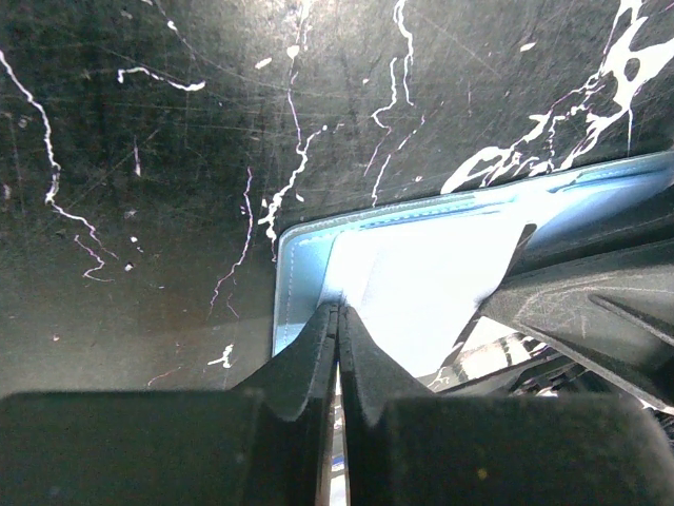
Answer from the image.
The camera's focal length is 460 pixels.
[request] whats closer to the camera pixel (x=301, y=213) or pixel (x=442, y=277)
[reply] Comparing how far pixel (x=301, y=213) and pixel (x=442, y=277) are from the camera, the nearer is pixel (x=301, y=213).
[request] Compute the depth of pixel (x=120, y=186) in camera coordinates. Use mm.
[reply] As far as I can tell, pixel (x=120, y=186) is 85 millimetres from the camera.
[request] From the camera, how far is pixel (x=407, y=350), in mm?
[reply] From the viewpoint of this photo, pixel (x=407, y=350) is 188 millimetres away.
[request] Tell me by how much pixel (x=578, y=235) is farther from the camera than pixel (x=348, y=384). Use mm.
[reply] Seen from the camera, pixel (x=578, y=235) lies further off than pixel (x=348, y=384) by about 83 millimetres.
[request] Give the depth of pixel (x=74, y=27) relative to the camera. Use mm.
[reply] From the viewpoint of this photo, pixel (x=74, y=27) is 62 millimetres away.
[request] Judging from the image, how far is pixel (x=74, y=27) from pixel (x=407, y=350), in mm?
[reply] Taking depth into account, pixel (x=74, y=27) and pixel (x=407, y=350) are 158 millimetres apart.
